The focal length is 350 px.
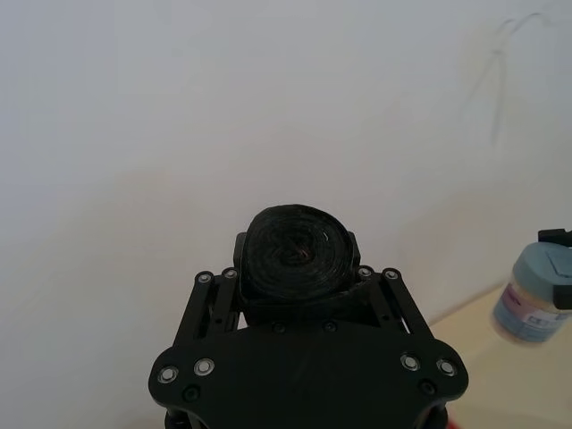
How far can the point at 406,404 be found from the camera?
9.9 centimetres

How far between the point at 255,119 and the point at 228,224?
0.094m

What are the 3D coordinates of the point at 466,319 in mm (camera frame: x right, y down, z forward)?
(261, 149, 501)

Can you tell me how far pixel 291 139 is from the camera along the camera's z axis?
0.323 m

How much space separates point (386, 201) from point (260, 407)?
324mm

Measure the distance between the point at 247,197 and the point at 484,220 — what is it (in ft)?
1.149

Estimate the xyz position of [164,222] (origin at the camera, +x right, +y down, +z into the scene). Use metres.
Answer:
(-0.097, 0.006, 0.282)

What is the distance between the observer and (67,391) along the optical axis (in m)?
0.279

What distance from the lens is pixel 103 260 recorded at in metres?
0.269

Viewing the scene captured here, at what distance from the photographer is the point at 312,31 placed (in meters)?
0.307

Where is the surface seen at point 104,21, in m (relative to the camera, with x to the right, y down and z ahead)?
(-0.129, -0.138, 0.248)

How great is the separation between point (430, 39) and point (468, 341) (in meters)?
0.414

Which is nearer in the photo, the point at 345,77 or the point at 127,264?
the point at 127,264

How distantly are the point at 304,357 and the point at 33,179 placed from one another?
0.774 ft

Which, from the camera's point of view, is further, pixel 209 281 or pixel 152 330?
pixel 152 330

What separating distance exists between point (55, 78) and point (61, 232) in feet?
0.358

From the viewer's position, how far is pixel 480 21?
0.373 metres

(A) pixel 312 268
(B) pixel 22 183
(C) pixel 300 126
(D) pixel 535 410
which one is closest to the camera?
(A) pixel 312 268

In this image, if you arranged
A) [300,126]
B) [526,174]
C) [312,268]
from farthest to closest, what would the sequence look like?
[526,174]
[300,126]
[312,268]

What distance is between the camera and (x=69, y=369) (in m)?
0.275

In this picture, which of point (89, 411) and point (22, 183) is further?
point (89, 411)

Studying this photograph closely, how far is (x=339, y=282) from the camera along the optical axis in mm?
146

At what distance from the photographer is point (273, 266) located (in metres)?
0.149
